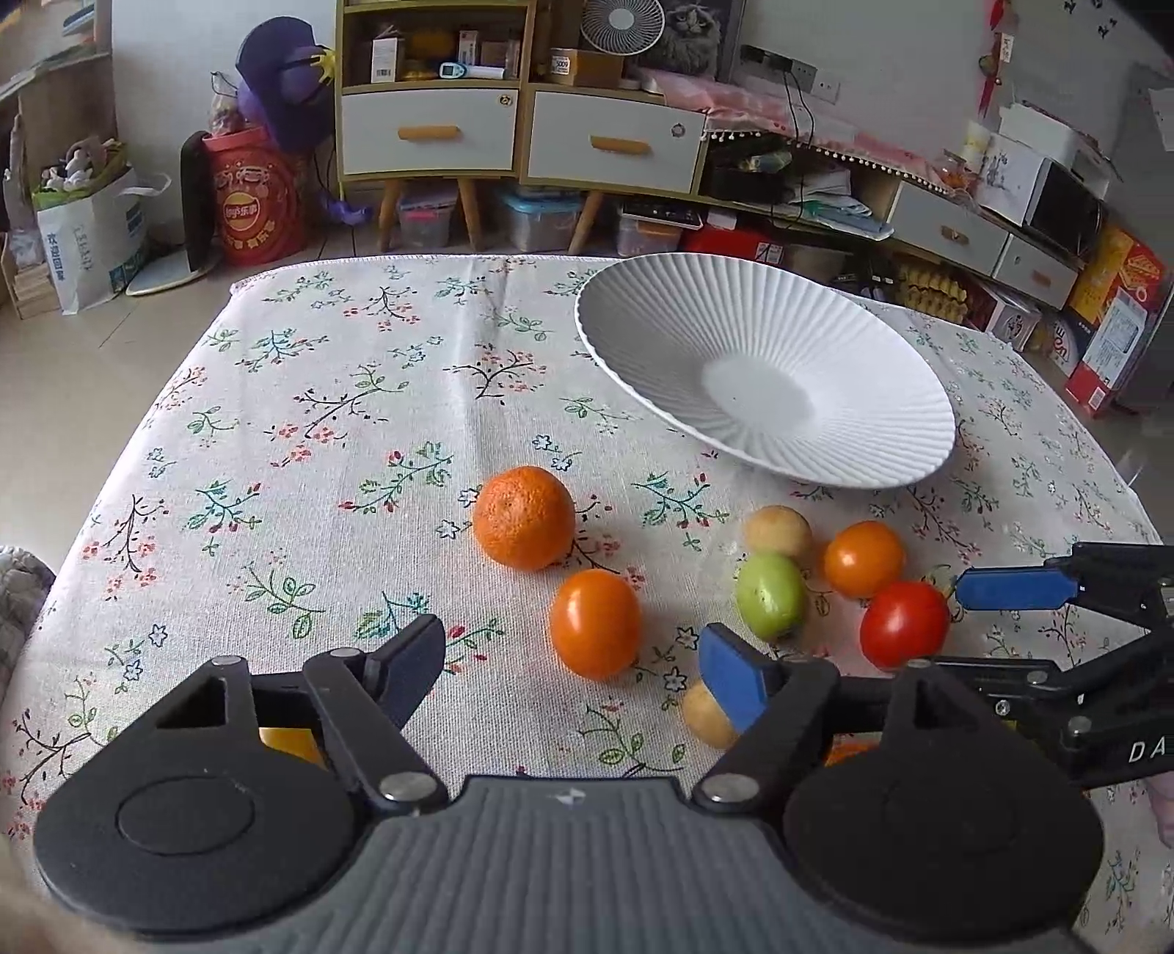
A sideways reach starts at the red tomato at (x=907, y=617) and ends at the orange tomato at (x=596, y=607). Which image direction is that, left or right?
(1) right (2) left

(2)

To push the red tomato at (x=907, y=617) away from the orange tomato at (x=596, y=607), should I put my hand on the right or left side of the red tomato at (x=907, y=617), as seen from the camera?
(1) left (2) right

(1)

